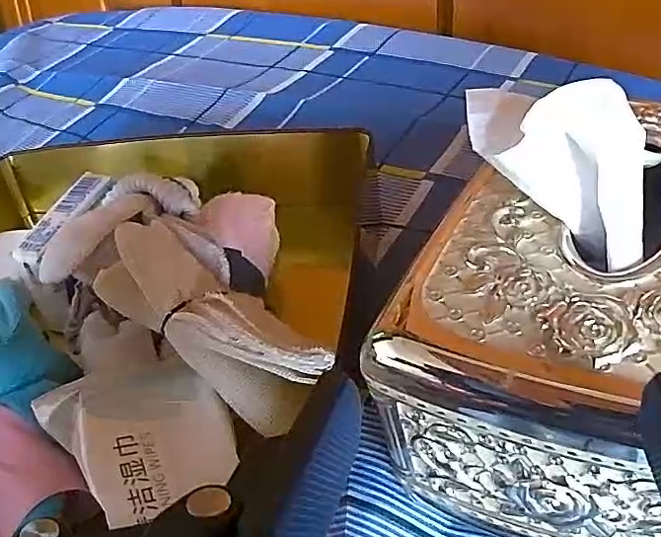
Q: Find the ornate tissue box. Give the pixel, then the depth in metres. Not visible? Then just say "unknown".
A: column 592, row 312, 0.146 m
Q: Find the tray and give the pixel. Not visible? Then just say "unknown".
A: column 178, row 154
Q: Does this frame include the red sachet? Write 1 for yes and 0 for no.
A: 0
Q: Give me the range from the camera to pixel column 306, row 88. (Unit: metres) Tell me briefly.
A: 0.486 m.
